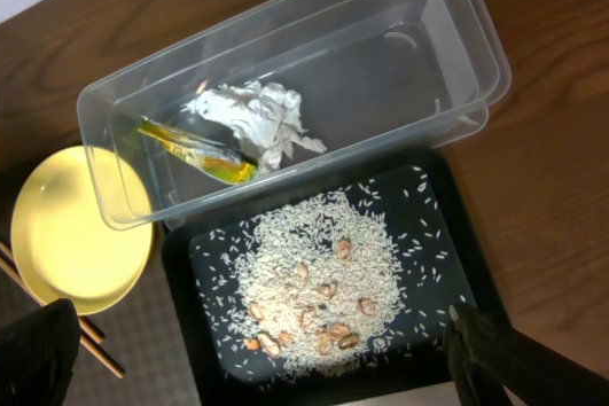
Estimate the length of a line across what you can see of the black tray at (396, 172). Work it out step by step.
Physical span ≈ 28.4 cm
Edges: (184, 335), (478, 250)
Apparent span = √((478 − 184)² + (335 − 250)²) = 306 px
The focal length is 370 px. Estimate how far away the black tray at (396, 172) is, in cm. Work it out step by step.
Distance from the camera = focal length × physical span / apparent span = 370 × 28.4 / 306 = 34.3 cm
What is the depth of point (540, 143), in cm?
31.9
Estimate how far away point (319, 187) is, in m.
0.363
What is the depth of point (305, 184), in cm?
36.6
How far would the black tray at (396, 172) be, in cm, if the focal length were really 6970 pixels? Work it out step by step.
Distance from the camera = focal length × physical span / apparent span = 6970 × 28.4 / 306 = 646.9 cm
